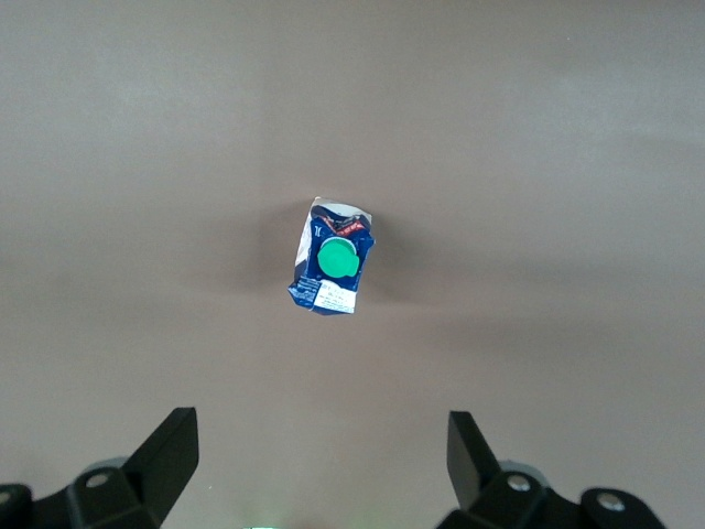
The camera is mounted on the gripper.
Please work out how wide the green cap at [338, 261] is. Answer in cm. Format: JSON

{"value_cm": 3.3}

How far does the green cap at [338, 261] lie from the point of view of this shot, in cm? Format: JSON

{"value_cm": 36.2}

